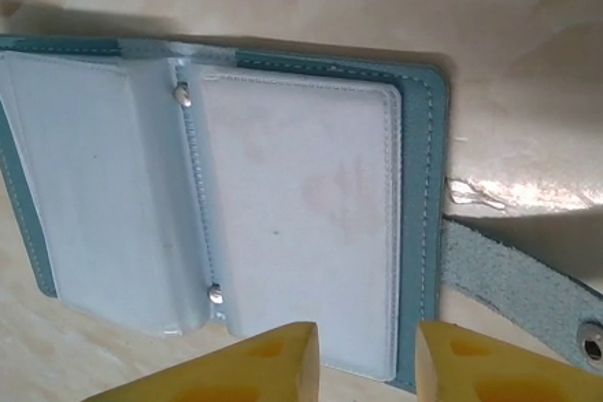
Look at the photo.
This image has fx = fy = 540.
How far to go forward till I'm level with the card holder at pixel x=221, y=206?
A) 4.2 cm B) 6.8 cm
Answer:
B)
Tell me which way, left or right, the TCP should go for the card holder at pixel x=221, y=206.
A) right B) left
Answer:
B)
